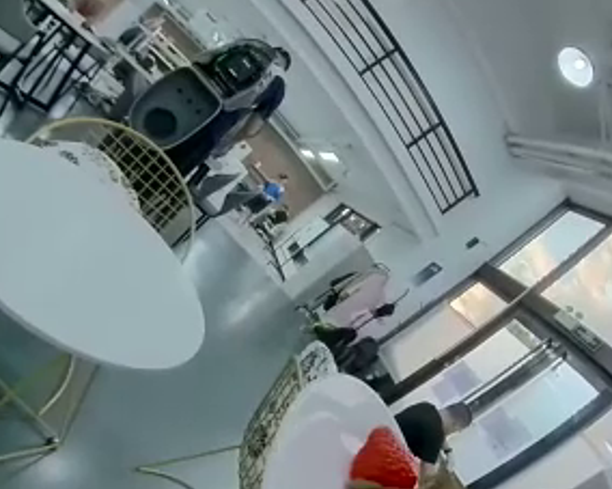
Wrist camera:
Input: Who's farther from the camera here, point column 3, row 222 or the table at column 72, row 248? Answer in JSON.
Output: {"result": "table at column 72, row 248"}
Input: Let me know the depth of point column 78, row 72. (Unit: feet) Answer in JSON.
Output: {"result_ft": 9.1}
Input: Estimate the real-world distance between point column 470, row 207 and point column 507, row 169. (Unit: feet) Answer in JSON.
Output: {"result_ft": 3.7}
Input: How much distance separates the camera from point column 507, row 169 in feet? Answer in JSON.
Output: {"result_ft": 18.8}
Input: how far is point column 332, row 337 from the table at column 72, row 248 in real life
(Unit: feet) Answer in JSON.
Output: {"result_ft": 14.2}
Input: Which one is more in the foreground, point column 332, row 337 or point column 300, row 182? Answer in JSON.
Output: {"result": "point column 332, row 337"}
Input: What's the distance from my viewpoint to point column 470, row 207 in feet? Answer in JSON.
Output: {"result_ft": 18.3}
